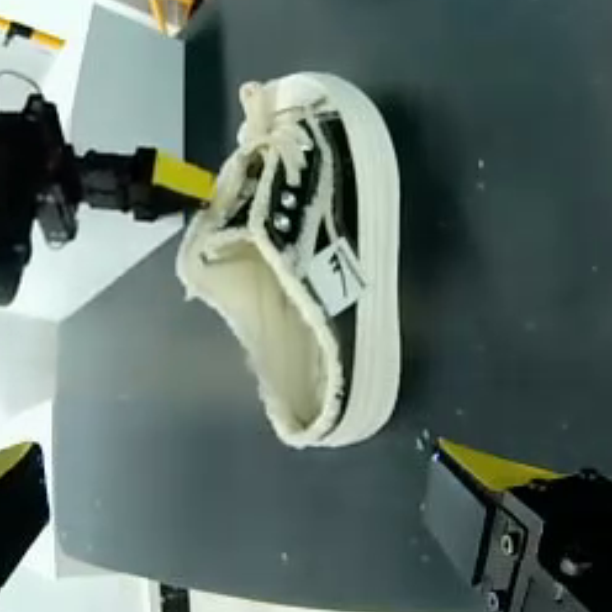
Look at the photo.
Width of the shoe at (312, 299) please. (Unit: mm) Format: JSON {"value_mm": 137}
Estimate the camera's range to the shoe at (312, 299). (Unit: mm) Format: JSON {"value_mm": 279}
